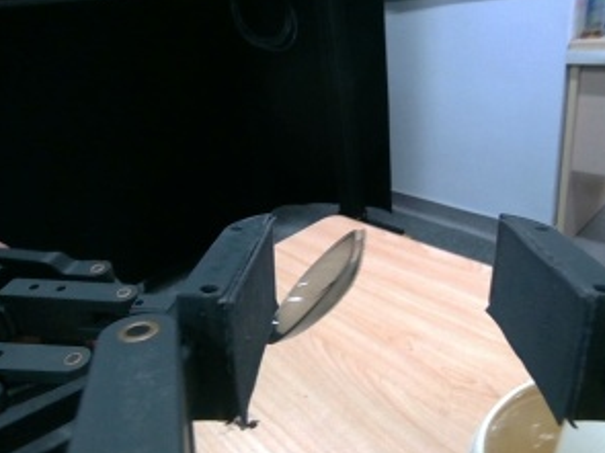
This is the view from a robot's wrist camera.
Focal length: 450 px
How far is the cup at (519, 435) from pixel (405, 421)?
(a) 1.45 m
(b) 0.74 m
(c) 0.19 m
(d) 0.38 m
c
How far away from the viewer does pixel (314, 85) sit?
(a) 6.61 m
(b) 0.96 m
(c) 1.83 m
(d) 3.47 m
c
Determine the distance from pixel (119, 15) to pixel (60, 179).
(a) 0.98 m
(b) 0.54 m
b
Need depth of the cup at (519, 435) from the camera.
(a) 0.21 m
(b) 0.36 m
a
